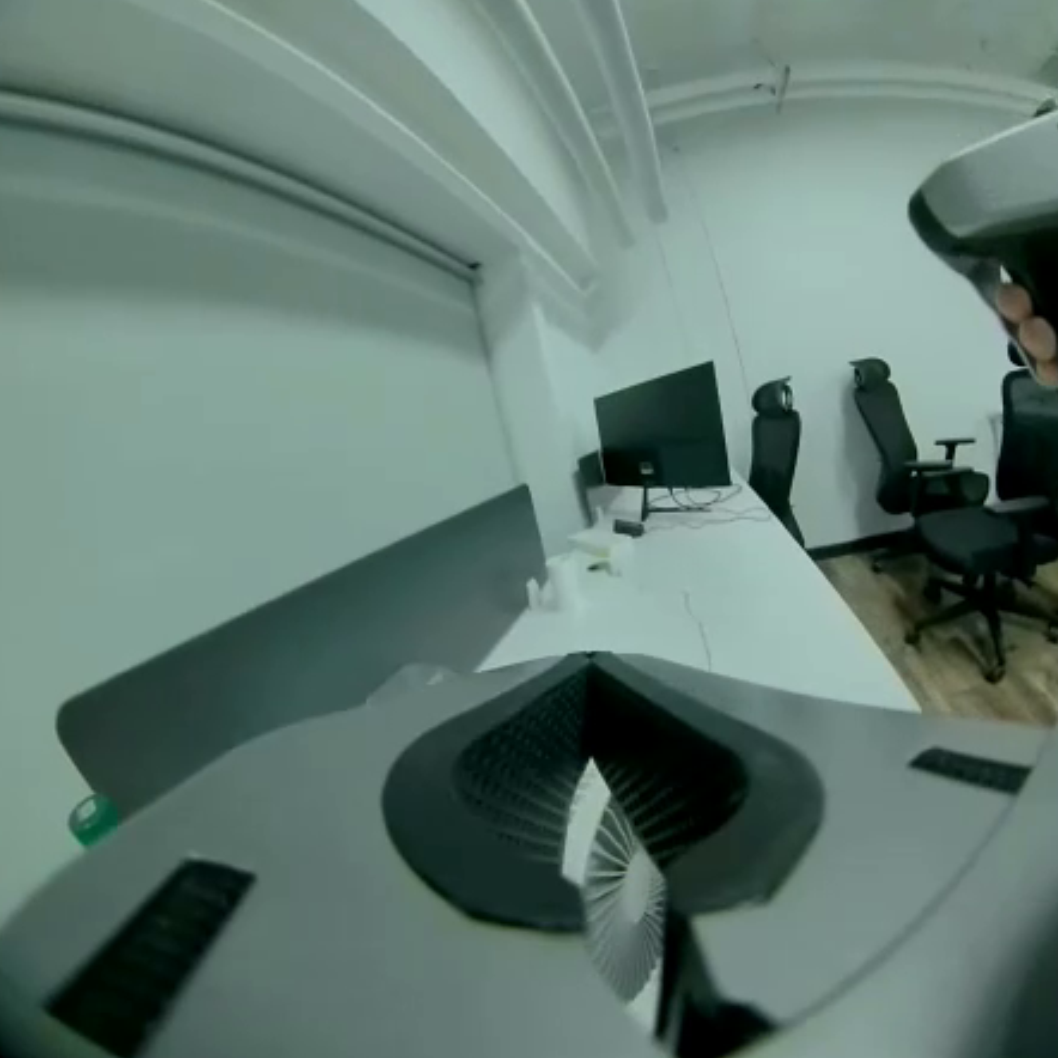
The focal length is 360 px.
(1) Verify: width of the dark monitor at <659, 427> > 60cm? True or false?
Solution: false
(2) I'd like the distance from the camera to the dark monitor at <659, 427>. [centimetres] Just the number.
Solution: 114.6
